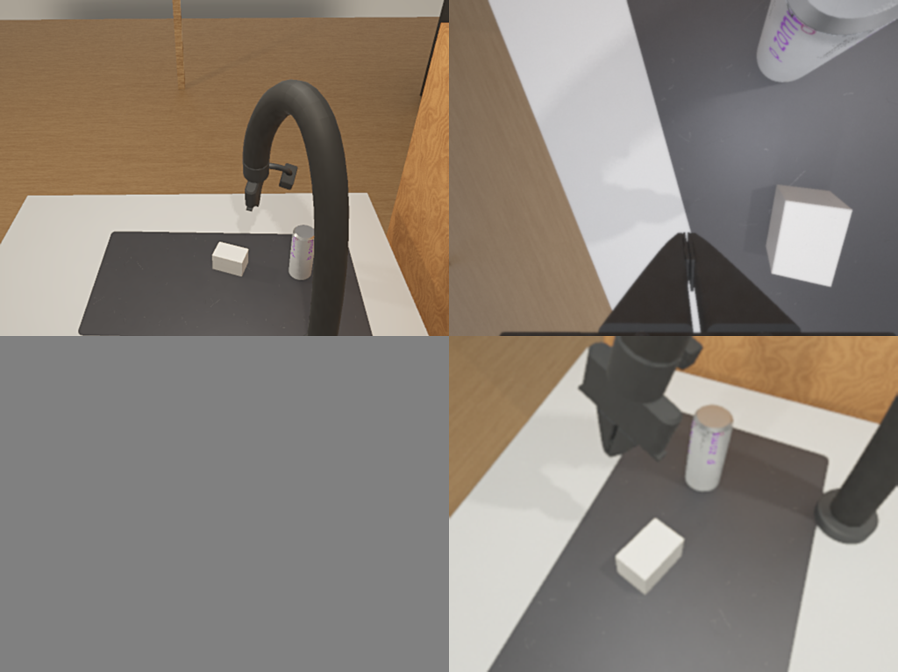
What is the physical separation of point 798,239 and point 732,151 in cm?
10.3

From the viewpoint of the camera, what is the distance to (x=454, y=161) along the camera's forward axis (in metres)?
1.488

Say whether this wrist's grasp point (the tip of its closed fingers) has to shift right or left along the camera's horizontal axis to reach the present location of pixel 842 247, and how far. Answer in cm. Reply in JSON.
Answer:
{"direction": "right", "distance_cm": 17.0}

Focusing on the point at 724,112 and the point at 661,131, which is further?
the point at 661,131

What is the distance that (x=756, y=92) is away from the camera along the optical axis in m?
0.211

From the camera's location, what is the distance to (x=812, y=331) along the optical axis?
0.253 m

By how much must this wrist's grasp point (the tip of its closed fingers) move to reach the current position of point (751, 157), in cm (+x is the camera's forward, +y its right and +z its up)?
(10.4, 7.7, 5.7)

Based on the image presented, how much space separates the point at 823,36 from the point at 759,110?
12.9 cm

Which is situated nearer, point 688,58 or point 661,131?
point 688,58

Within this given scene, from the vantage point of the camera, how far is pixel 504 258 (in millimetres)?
1583

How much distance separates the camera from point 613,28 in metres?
0.239

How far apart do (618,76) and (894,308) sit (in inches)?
15.45

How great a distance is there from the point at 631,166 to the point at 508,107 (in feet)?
4.488

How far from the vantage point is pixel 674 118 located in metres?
0.241

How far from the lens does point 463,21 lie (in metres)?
1.183

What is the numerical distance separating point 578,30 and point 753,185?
0.895 feet

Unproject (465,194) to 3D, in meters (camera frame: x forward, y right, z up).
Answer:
(1.541, -1.515, -0.195)

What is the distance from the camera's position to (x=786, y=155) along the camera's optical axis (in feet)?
0.711

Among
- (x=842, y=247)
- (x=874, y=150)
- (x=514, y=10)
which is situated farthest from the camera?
(x=514, y=10)

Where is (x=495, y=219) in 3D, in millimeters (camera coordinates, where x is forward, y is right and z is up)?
(1508, -1270, -365)

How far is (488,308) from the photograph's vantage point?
1.811 meters

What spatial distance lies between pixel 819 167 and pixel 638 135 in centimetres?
20.0

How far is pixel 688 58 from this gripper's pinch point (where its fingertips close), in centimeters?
18.8

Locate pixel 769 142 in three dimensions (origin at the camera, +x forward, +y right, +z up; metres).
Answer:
(0.218, 0.099, 0.027)

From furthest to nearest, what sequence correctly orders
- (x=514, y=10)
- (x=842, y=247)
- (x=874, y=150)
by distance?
(x=514, y=10) > (x=842, y=247) > (x=874, y=150)

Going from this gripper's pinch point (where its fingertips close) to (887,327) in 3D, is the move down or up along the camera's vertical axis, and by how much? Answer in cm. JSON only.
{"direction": "down", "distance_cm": 12.7}

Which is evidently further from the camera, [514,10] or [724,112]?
[514,10]
